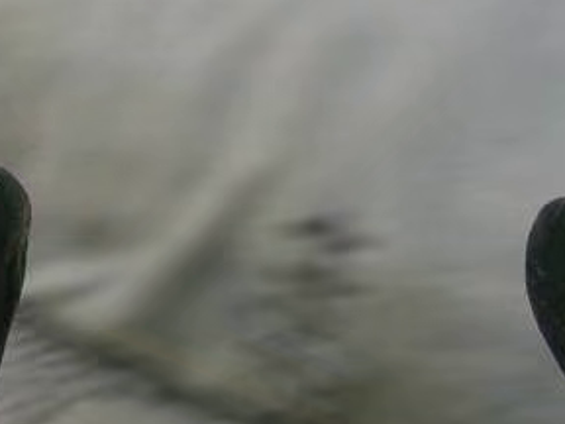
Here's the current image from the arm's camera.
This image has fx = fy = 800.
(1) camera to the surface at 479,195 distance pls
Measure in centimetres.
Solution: Depth: 15.5 cm.
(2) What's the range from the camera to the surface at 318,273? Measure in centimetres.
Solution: About 17.3 cm from the camera.
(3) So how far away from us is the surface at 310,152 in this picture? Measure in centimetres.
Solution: Maybe 16.8 cm.
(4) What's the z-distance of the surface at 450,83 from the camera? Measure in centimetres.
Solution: Maybe 16.0 cm.
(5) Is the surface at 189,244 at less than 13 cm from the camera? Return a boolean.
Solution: False
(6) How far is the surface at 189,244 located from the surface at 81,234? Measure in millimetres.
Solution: About 35 mm apart.
